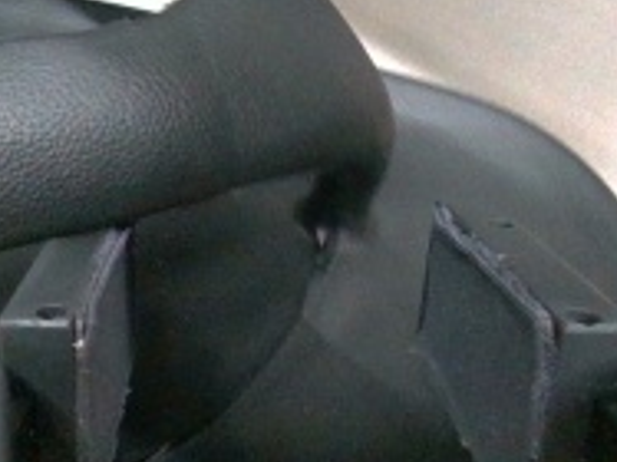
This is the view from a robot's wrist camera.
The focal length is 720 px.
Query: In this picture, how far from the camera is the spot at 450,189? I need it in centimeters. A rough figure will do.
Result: Maybe 19 cm.
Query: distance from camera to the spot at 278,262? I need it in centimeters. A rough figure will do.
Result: 16 cm or so.
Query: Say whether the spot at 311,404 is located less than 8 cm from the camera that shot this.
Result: Nope.
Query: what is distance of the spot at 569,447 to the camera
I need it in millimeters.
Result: About 76 mm from the camera.
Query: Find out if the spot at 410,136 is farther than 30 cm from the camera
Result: Nope.
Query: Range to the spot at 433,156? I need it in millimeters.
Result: About 193 mm from the camera.
